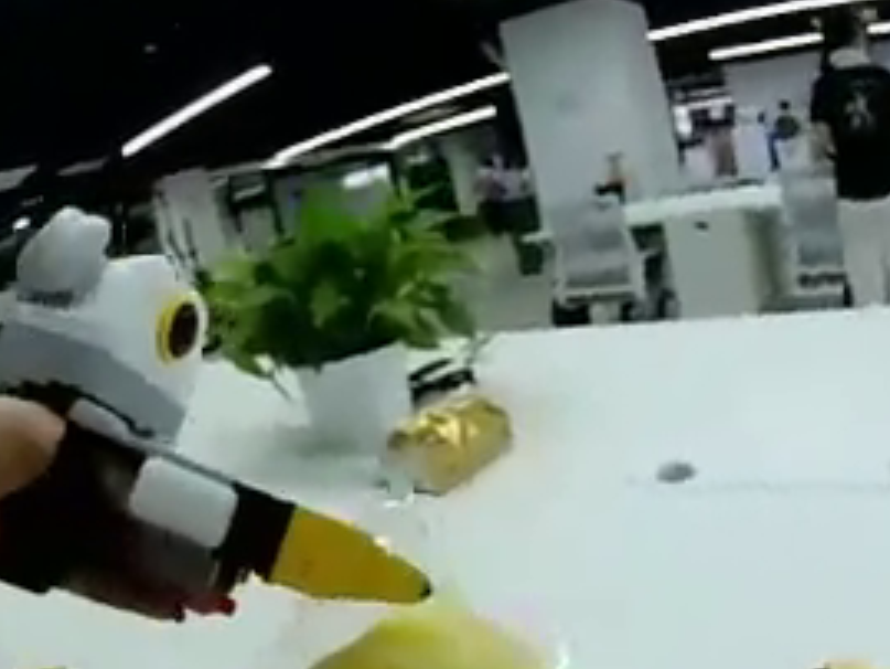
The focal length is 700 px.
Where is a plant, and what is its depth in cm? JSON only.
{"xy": [349, 286], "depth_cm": 86.1}
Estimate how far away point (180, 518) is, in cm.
20.7
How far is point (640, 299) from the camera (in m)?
3.436
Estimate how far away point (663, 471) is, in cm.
65.3
